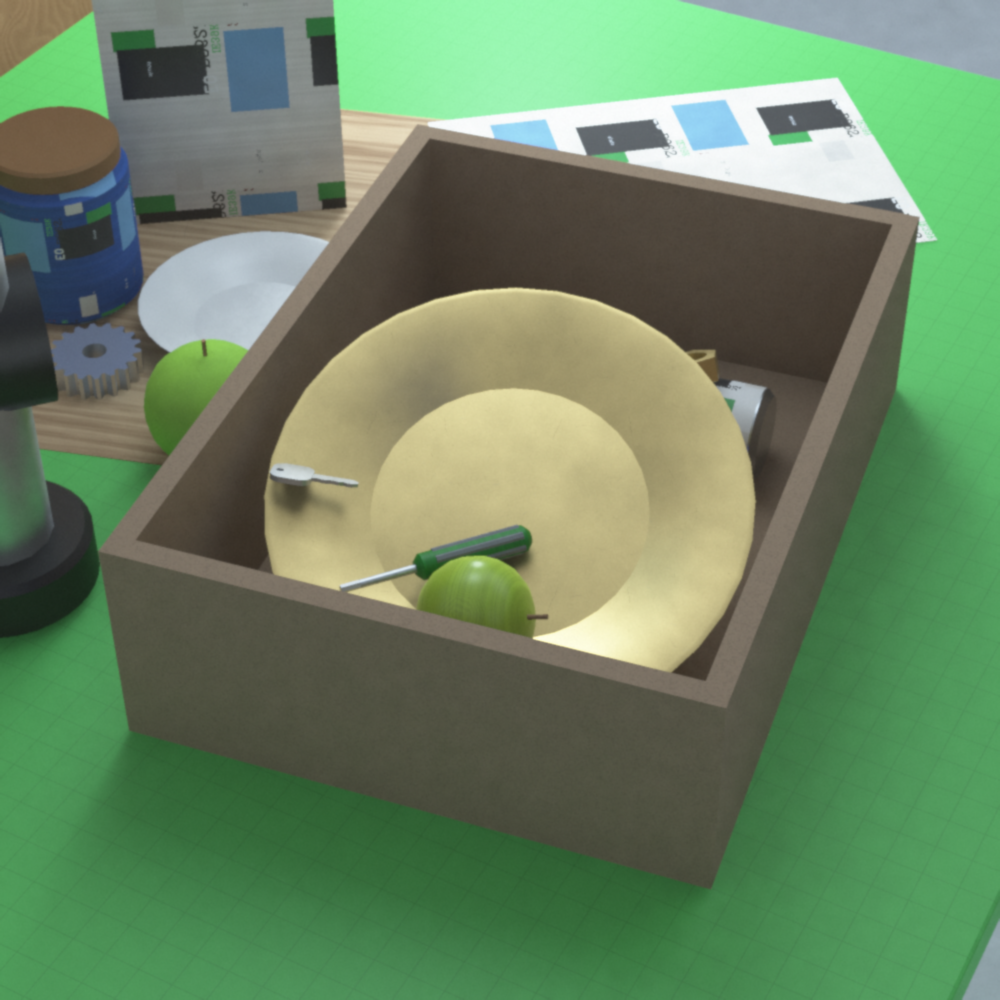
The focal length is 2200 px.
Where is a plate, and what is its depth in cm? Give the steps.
Pixel: (529, 453)
Edges: (297, 403), (753, 516)
Size in pixels = √((753 − 297)² + (516 − 403)²) = 470 px
Real size ≈ 24.0 cm
Depth = focal length × real size ÷ size in pixels = 2200 × 24.0 ÷ 470 = 112.3 cm
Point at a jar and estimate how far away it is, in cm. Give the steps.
Pixel: (70, 211)
Edges: (51, 107), (81, 323)
Size in pixels = √((81 − 51)² + (323 − 107)²) = 218 px
Real size ≈ 13.1 cm
Depth = focal length × real size ÷ size in pixels = 2200 × 13.1 ÷ 218 = 132.2 cm
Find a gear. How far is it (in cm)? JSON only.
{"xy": [97, 361], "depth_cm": 129.9}
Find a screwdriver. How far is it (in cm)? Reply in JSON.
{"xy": [443, 554], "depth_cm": 108.0}
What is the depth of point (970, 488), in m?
1.230
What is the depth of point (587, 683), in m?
0.957
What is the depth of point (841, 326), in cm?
127.0
